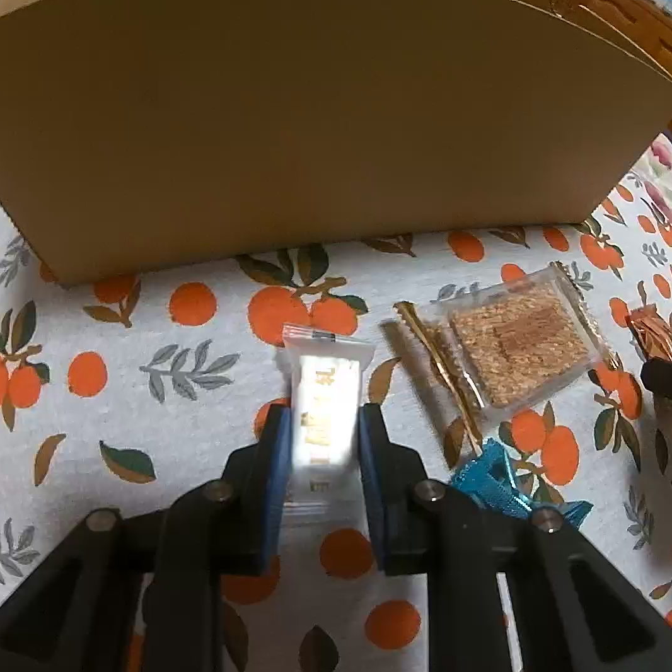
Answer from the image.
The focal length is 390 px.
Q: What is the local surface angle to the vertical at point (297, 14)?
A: around 3 deg
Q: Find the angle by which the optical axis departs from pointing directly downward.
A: around 26 deg
